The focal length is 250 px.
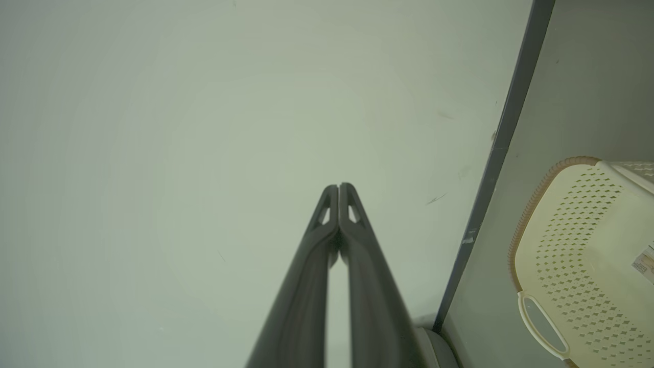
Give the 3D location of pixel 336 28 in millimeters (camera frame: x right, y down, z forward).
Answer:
(17, -261, 431)

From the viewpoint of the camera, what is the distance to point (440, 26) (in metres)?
0.45

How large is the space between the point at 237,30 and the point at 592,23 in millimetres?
548

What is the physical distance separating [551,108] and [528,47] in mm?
131

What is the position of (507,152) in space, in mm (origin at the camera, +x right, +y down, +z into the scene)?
(416, -63, 571)

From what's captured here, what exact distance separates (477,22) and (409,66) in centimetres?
14.4

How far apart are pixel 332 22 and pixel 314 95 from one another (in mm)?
123

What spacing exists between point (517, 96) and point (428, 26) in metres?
0.25

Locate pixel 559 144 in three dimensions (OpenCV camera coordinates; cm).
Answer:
(42.2, -6.4, 44.2)

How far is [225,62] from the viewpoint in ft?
1.38

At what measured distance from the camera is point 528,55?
1.579ft

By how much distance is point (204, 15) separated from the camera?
384 millimetres

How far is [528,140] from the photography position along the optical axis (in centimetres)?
51.2

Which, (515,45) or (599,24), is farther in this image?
(515,45)

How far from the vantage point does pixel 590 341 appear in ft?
1.10

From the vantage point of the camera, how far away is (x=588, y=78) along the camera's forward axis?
0.38 m

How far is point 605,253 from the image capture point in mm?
375

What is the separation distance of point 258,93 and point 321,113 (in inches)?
4.84

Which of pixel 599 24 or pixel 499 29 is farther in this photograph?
pixel 499 29

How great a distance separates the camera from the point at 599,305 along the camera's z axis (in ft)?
1.20
